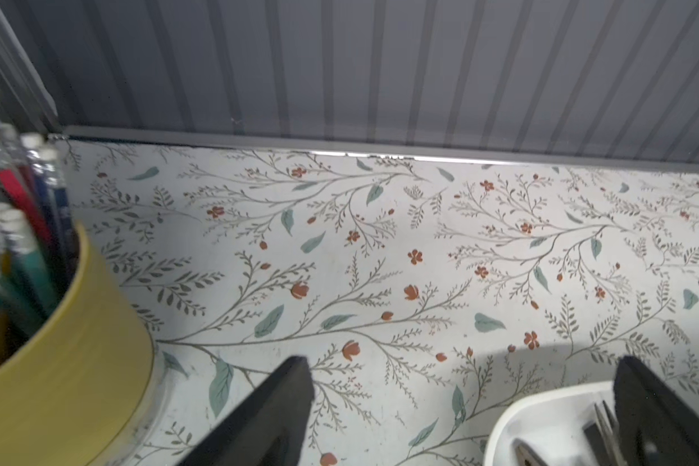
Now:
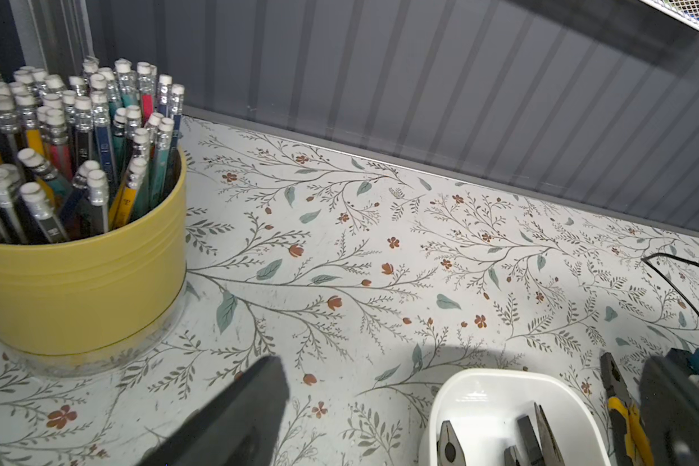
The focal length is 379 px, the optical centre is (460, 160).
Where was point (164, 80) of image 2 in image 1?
[30, 142]
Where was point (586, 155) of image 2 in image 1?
[636, 104]
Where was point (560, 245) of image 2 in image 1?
[617, 221]
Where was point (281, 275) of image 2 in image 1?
[283, 325]
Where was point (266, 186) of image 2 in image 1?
[259, 215]
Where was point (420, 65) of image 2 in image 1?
[417, 34]
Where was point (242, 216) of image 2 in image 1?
[233, 258]
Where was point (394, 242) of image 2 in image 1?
[416, 256]
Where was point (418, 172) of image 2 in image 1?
[437, 161]
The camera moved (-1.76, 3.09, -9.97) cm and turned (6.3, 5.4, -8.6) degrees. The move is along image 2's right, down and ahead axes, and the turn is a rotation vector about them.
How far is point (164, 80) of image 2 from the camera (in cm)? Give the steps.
Same point in image 1: (30, 142)
Lens distortion: small
Corrected for the turn = (30, 142) rotated by (-6.3, -5.4, 8.6) degrees = (-51, 110)
Shift in x = -51 − 164 = -215 px
Pixels from centre = -51 − 460 = -511 px
Depth = (focal length × move right − pixels from centre × move ahead) / shift = (379 × (-1.76) − (-511) × (-9.97)) / (-215) = (-667.04 − 5094.67) / (-215) = -5761.71 / (-215) = 26.8 cm
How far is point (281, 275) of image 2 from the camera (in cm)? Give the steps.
Same point in image 1: (283, 325)
Lens distortion: small, but non-square pixels can throw off triangulation
Estimated depth ≈ 40.3 cm
